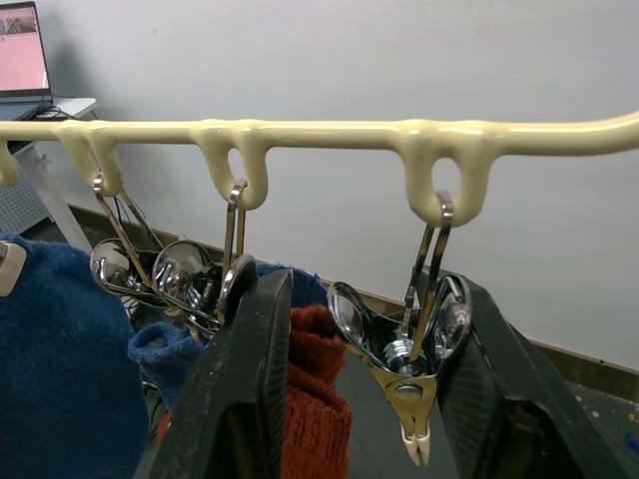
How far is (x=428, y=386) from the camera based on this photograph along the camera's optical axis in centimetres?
8.2

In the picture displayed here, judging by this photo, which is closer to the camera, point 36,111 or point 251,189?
point 251,189

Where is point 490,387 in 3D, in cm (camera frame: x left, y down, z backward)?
(-2.8, 2.5, -6.4)

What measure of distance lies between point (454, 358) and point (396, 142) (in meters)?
0.04

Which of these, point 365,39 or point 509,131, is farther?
point 365,39

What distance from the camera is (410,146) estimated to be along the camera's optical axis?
0.07 meters

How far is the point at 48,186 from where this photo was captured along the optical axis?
3.073ft

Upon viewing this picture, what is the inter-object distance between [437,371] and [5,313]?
0.473 feet

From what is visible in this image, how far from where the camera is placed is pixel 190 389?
6.4 cm

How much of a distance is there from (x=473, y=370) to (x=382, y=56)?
74.7 centimetres

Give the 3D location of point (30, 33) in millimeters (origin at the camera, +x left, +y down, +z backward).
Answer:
(704, -494, -936)

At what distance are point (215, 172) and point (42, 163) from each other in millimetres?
1055

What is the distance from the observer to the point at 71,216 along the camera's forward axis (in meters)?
0.99

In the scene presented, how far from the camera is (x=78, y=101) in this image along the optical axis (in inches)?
37.91

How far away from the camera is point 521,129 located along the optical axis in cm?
7.0

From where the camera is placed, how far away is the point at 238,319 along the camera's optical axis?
74 millimetres

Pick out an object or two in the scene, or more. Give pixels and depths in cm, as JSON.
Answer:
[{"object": "clip", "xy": [411, 349], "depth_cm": 8.2}]
